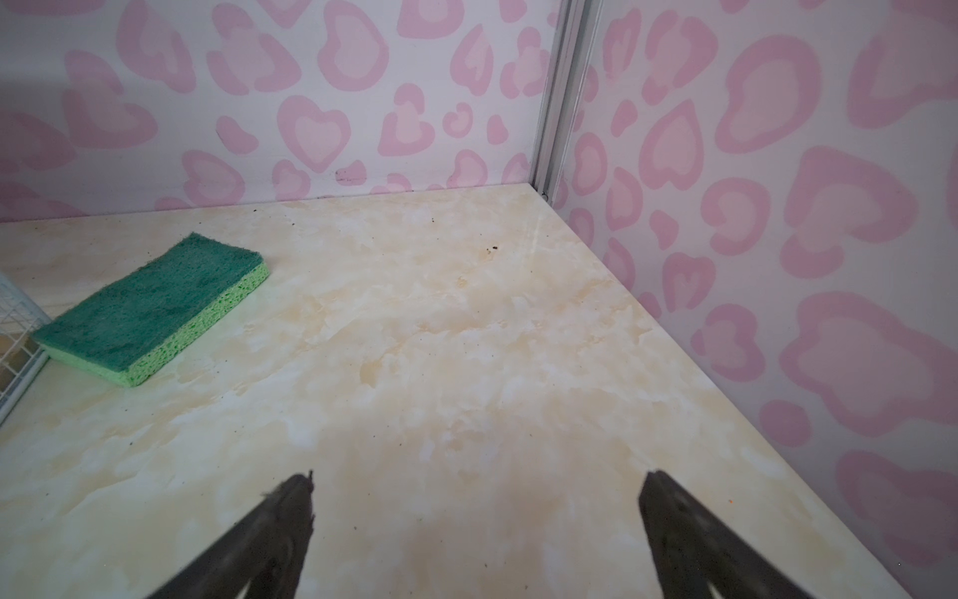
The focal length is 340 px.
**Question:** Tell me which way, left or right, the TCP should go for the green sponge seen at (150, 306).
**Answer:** Left.

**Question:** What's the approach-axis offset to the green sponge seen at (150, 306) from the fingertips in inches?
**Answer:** About 5.5 inches.

